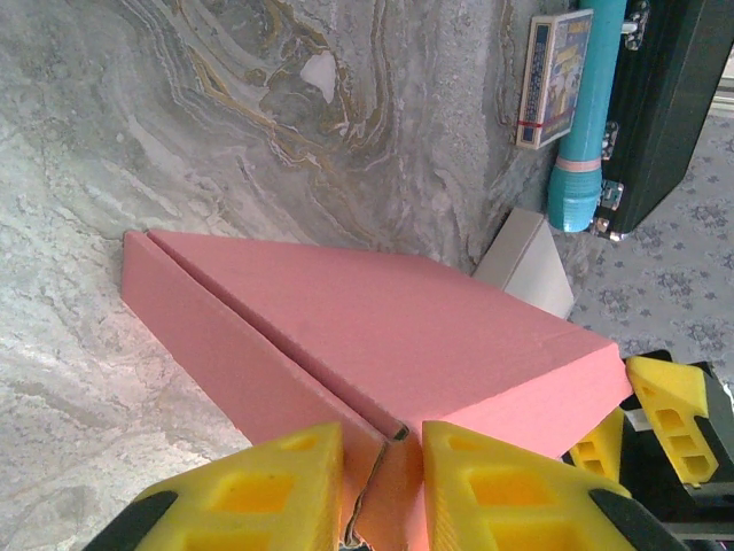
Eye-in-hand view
distance from camera to the teal tube at (575, 188)?
a: 20 centimetres
b: 39 centimetres
Answer:
b
distance from camera to the pink paper box at (299, 335)?
a: 17 centimetres
b: 24 centimetres
c: 12 centimetres
Answer:
c
gripper has to go right for the teal tube at (575, 188)?
a: No
b: Yes
Answer:
b
Relative to my gripper, is the pink paper box at (299, 335) on the left or the right?
a: left
b: right
Answer:
a
